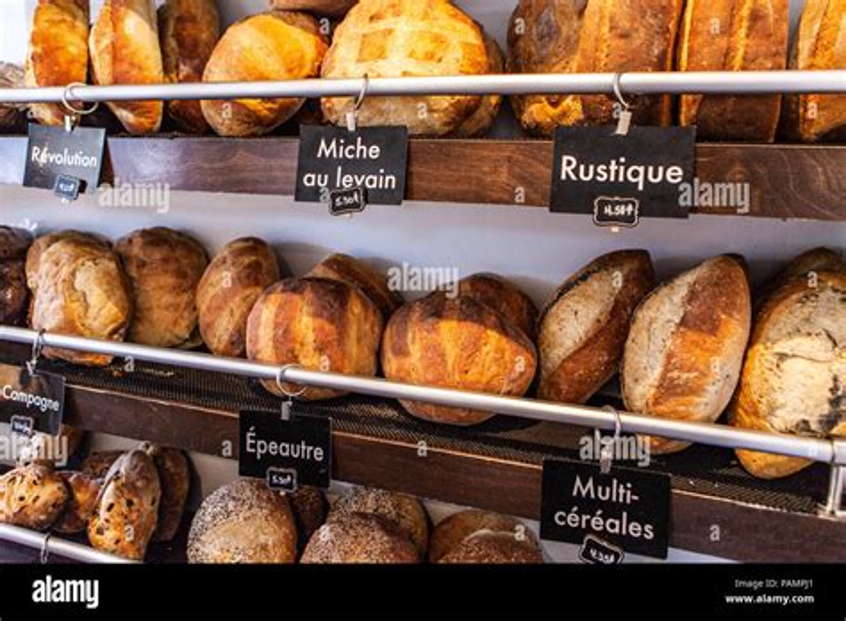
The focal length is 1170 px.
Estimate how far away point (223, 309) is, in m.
1.717
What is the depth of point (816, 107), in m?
1.263
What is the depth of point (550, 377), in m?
1.501
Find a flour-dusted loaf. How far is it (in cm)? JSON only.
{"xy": [688, 347], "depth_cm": 133.1}
